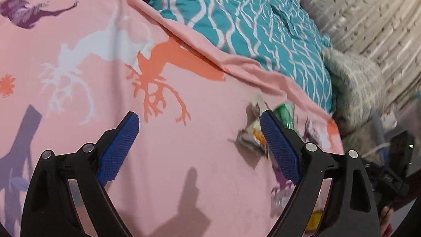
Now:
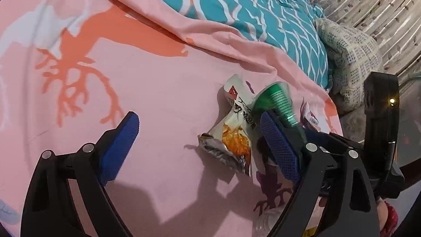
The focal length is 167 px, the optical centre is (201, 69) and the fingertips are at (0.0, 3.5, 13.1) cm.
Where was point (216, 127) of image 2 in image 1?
[248, 128]
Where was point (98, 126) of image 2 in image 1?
[174, 123]
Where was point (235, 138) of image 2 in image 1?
[260, 136]
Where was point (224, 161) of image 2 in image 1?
[254, 148]
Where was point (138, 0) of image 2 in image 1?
[190, 36]
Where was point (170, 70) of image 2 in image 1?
[216, 90]
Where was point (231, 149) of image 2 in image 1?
[259, 140]
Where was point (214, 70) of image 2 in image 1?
[243, 92]
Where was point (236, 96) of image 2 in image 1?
[259, 110]
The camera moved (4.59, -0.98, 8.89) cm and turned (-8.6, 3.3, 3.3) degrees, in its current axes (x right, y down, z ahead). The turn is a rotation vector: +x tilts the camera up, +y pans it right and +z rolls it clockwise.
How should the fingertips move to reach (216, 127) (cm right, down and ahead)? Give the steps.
In image 1: (248, 128)
Lens distortion: too large to triangulate
Depth by eye: about 15.6 cm
Right of the camera: about 1.5 cm
Down from the camera: about 5.7 cm
From the fingertips = (right, down, depth) - fingertips = (1.5, 5.7, 15.6) - (0.0, 3.5, 13.1) = (1.5, 2.2, 2.5) cm
Between the fingers? no
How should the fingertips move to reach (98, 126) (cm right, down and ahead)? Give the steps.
In image 1: (174, 123)
Lens distortion: too large to triangulate
Depth by eye: about 11.9 cm
Right of the camera: about -8.9 cm
Down from the camera: about 4.9 cm
From the fingertips = (right, down, depth) - fingertips = (-8.9, 4.9, 11.9) - (0.0, 3.5, 13.1) = (-8.9, 1.4, -1.2) cm
Between the fingers? no
